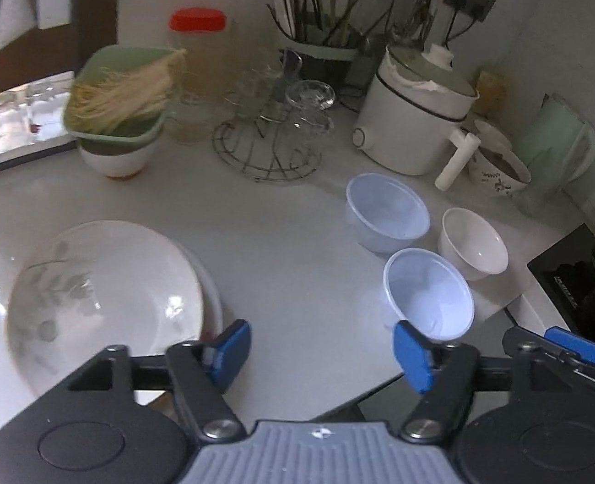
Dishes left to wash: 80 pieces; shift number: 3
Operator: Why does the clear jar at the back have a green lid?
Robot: It doesn't; its lid is red.
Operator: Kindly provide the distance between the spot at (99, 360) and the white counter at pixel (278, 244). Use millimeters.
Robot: 322 mm
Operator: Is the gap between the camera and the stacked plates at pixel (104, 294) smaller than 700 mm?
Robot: Yes
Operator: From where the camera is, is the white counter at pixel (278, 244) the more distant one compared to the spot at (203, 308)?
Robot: Yes
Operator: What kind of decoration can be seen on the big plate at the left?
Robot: It has a faint grey pattern of leaves or flowers.
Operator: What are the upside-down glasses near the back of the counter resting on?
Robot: The glasses are on a round wire rack.
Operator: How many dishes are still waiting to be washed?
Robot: 80 pieces
